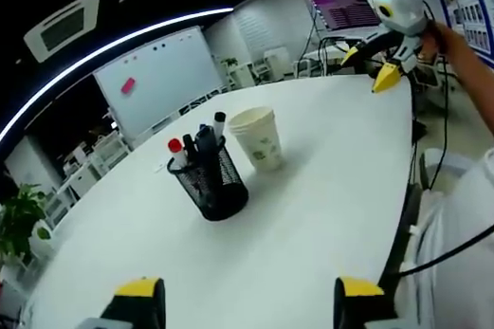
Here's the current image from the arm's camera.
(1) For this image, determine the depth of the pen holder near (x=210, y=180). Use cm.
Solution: It's about 25.1 centimetres away.
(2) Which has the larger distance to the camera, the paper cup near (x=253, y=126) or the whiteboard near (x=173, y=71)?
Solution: It would be the whiteboard.
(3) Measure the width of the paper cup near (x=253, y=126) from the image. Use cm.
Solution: I'd estimate 6.2 centimetres.
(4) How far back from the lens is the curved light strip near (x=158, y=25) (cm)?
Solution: Around 293.1 centimetres.
